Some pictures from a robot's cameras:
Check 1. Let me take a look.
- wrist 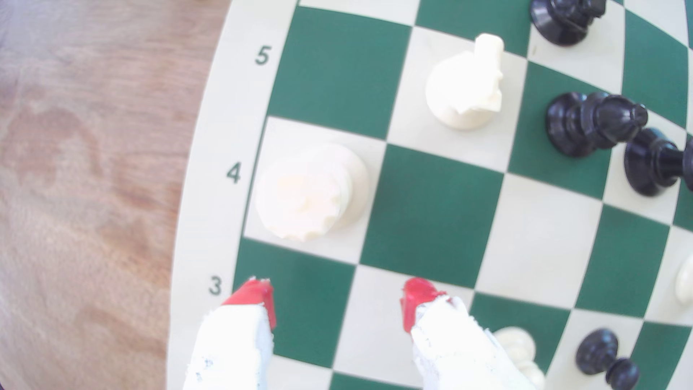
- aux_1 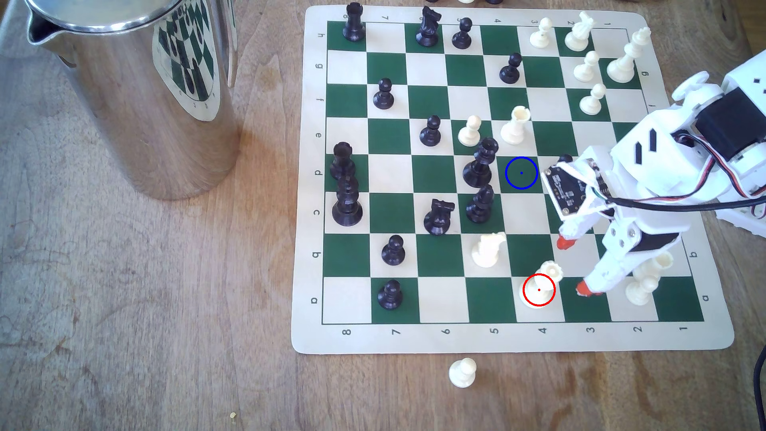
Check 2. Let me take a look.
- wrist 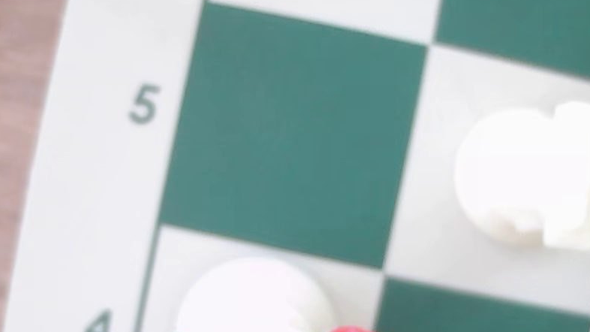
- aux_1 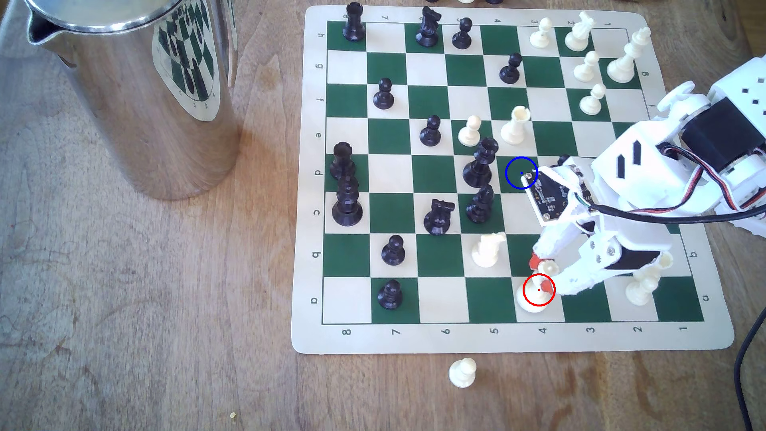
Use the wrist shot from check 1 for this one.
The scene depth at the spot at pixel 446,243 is 13.1 cm.
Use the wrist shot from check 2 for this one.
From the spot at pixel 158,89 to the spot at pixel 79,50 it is 1.5 cm.
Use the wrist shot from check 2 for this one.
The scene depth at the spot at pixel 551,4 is 14.5 cm.
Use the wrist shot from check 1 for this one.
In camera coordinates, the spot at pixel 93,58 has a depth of 12.9 cm.
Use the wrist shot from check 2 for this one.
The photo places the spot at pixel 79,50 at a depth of 14.6 cm.
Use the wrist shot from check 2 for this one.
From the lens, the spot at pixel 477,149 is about 14.0 cm away.
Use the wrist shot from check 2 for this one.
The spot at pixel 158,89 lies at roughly 14.7 cm from the camera.
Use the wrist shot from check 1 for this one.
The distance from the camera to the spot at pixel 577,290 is 13.1 cm.
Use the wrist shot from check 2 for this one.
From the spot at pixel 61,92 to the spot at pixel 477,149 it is 6.7 cm.
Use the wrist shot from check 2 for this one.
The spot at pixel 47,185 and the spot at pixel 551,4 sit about 8.8 cm from each other.
